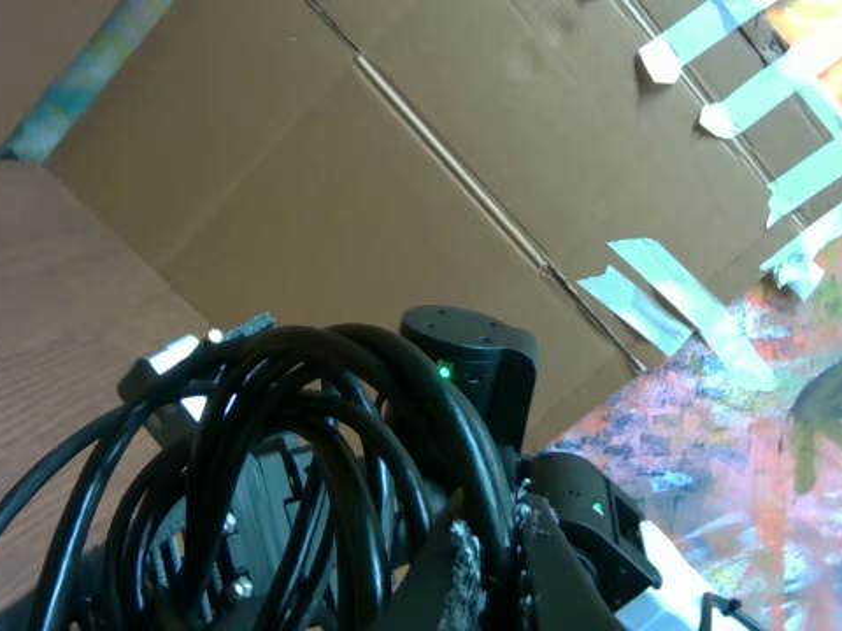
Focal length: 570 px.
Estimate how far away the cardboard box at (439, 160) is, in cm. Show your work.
True size: about 89.6 cm
Edges: (145, 42), (747, 285)
Size in pixels = sqrt((747 - 145)^2 + (285 - 42)^2) = 649 px
Depth = focal length * true size / size in pixels = 570 * 89.6 / 649 = 78.7 cm
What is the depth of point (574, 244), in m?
0.807
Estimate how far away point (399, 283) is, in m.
0.834
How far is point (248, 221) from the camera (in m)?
0.820
